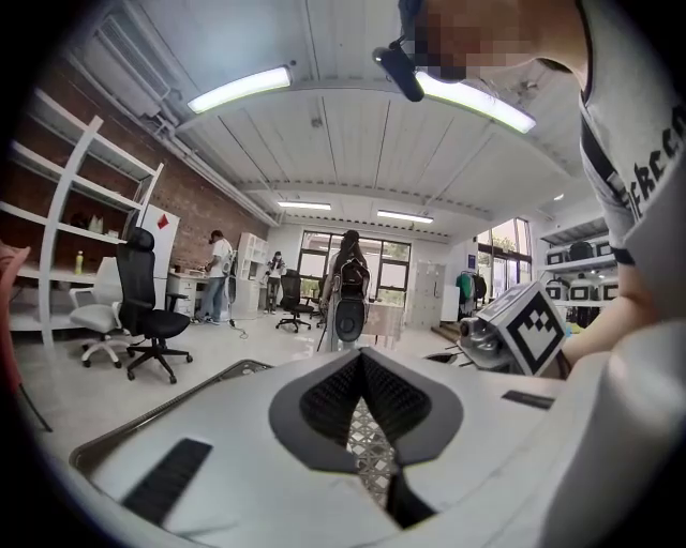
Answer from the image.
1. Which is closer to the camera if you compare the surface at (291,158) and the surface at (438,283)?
surface at (291,158)
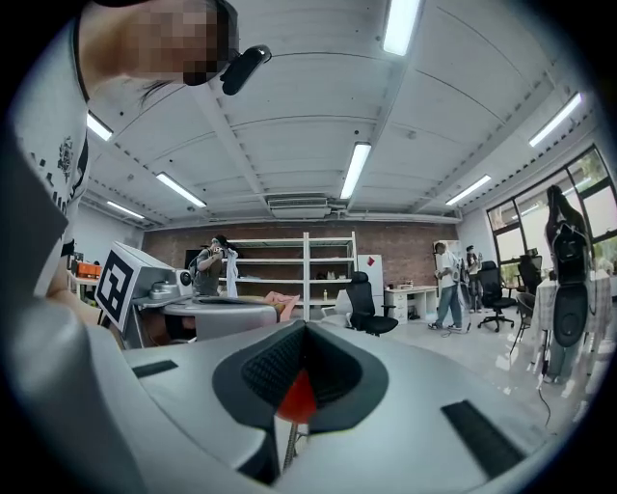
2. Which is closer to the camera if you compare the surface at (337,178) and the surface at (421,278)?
surface at (337,178)
